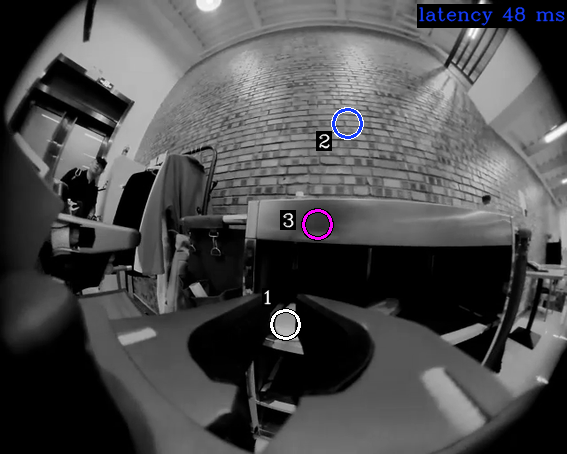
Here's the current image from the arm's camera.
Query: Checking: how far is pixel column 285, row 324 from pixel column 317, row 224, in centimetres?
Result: approx. 26.8 cm
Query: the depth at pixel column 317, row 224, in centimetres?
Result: approx. 21.8 cm
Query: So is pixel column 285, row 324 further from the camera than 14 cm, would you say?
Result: yes
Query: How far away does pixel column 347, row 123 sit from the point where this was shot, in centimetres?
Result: approx. 70.0 cm
